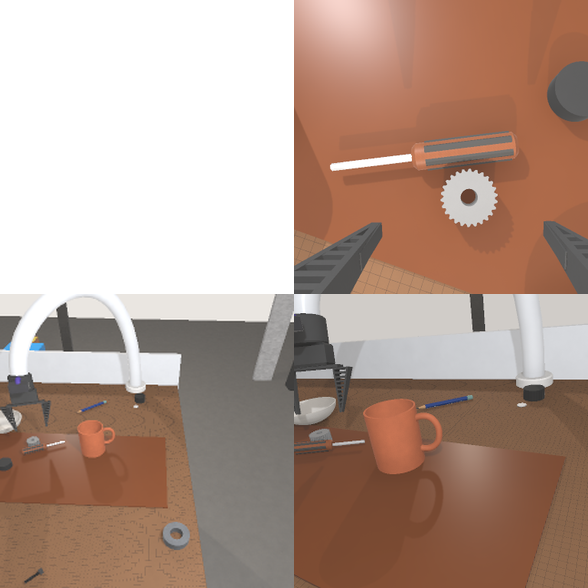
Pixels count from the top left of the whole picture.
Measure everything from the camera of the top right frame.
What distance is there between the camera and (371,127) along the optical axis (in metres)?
0.219

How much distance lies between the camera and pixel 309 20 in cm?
23.5

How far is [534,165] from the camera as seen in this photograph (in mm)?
207

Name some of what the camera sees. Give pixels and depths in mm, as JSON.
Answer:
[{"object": "cap", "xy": [579, 91], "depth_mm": 194}, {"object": "screwdriver", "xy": [449, 152], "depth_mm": 191}, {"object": "gear", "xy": [481, 204], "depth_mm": 182}]

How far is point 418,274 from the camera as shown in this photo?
0.671ft

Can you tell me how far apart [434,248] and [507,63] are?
0.159 m

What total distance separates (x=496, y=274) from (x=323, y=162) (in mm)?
159

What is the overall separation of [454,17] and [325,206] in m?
0.187

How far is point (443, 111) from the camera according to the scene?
21.7 centimetres

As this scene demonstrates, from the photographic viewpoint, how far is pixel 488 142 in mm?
190

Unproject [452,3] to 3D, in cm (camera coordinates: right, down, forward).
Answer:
(1.0, -12.3, 23.0)

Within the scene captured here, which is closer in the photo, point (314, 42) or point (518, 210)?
point (518, 210)

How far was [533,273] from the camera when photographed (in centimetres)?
19.6

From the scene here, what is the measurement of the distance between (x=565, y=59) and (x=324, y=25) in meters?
0.205

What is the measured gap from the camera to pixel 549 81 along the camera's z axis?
0.215 meters

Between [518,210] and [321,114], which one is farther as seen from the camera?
[321,114]

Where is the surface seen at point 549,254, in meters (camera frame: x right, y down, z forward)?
(0.082, 0.081, 0.197)
